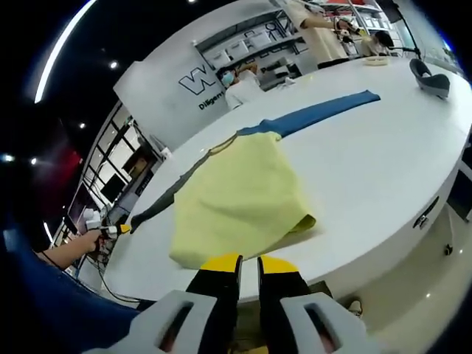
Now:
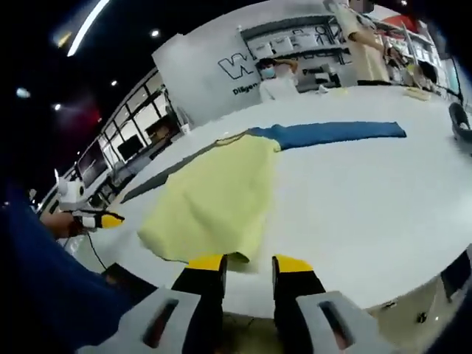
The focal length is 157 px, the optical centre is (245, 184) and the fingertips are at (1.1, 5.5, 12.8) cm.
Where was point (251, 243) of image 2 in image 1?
[308, 209]
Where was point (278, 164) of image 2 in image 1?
[286, 149]
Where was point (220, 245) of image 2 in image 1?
[277, 225]
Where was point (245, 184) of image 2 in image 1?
[265, 172]
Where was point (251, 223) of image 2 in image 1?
[297, 195]
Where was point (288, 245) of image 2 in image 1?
[332, 208]
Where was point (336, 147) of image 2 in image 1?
[329, 122]
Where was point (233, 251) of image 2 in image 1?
[302, 218]
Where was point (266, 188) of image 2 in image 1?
[288, 169]
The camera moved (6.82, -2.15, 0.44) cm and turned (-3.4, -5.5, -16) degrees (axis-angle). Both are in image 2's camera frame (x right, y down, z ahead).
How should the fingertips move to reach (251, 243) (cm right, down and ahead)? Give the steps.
In image 1: (308, 209)
Lens distortion: small
Without the rotation = (308, 209) rotated by (3.4, 5.5, 16) degrees = (317, 219)
Shift in x = 317 - 251 = 66 px
Pixels from centre = 317 - 245 = 72 px
Depth = (focal length * move right - pixels from centre * move ahead) / shift = (157 * 6.82 - 72 * 0.44) / 66 = (1070.74 - 31.68) / 66 = 1039.06 / 66 = 15.7 cm
Right of the camera ≈ 0.6 cm
Down from the camera ≈ 6.2 cm
From the fingertips = (right, down, depth) - fingertips = (0.6, 6.2, 15.7) - (1.1, 5.5, 12.8) = (-0.5, 0.7, 2.9) cm
Between the fingers? no
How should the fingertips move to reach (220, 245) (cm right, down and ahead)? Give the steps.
In image 1: (277, 225)
Lens distortion: small
Without the rotation = (277, 225) rotated by (3.4, 5.5, 16) degrees = (281, 225)
Shift in x = 281 - 220 = 61 px
Pixels from centre = 281 - 245 = 36 px
Depth = (focal length * move right - pixels from centre * move ahead) / shift = (157 * 6.82 - 36 * 0.44) / 61 = (1070.74 - 15.84) / 61 = 1054.9 / 61 = 17.3 cm
Right of the camera ≈ -3.0 cm
Down from the camera ≈ 7.2 cm
From the fingertips = (right, down, depth) - fingertips = (-3.0, 7.2, 17.3) - (1.1, 5.5, 12.8) = (-4.1, 1.7, 4.5) cm
Between the fingers? no
